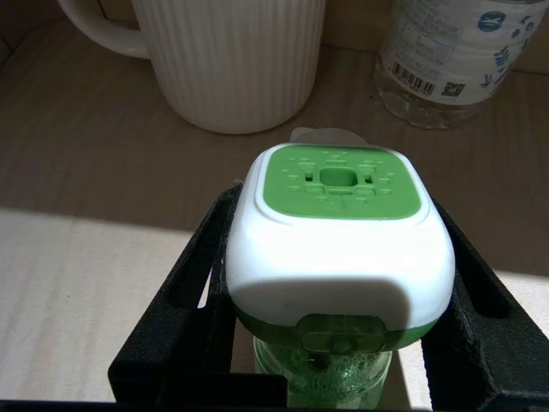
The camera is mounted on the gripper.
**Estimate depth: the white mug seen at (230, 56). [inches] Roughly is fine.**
6

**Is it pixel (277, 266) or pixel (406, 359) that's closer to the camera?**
pixel (277, 266)

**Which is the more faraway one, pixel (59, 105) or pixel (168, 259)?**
pixel (59, 105)

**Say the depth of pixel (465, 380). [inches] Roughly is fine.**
3

